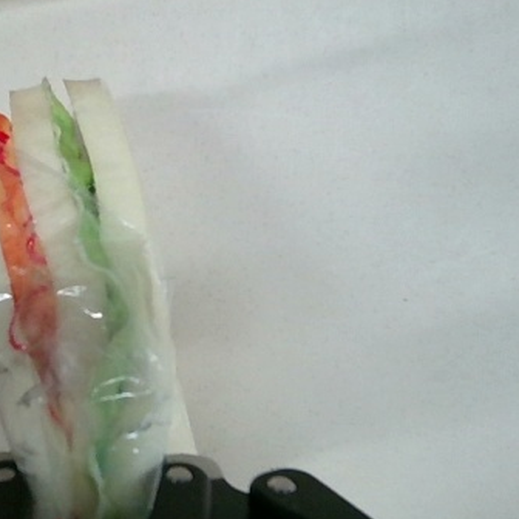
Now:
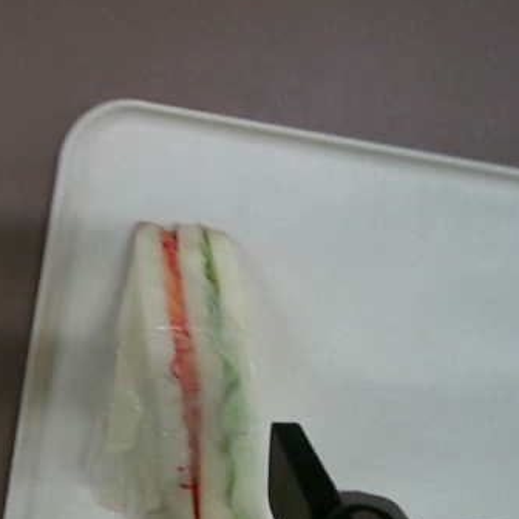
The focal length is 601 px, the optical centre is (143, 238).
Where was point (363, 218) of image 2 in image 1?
[315, 35]
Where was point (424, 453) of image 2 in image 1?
[518, 333]
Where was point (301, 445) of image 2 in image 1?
on the gripper
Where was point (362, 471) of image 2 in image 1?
[443, 388]
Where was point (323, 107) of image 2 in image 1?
out of view
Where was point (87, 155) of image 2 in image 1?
out of view
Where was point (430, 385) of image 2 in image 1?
[492, 235]
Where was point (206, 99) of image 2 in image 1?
out of view
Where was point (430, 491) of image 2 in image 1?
out of view
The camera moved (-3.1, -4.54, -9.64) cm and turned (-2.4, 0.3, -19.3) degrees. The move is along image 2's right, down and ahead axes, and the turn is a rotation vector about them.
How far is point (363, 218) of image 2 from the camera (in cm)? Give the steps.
Match in image 1: (315, 35)
Lens distortion: small
Without the rotation = (315, 35) rotated by (2.4, -0.3, 19.3) degrees = (376, 76)
Disparity in y = 76 − 218 = -142 px
Pixels from centre = 76 − 238 = -162 px
Depth = (focal length × move down − pixels from centre × move ahead) / disparity = (601 × (-4.54) − (-162) × (-9.64)) / (-142) = (-2728.54 − 1561.68) / (-142) = -4290.22 / (-142) = 30.2 cm
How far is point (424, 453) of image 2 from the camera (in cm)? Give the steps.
Match in image 1: (518, 333)
Lens distortion: small
Without the rotation = (518, 333) rotated by (2.4, -0.3, 19.3) degrees = (462, 424)
Disparity in x = 462 − 424 = 38 px
Pixels from centre = 462 − 143 = 319 px
Depth = (focal length × move right − pixels from centre × move ahead) / disparity = (601 × (-3.1) − 319 × (-9.64)) / 38 = (-1863.1 − (-3075.16)) / 38 = 1212.06 / 38 = 31.9 cm
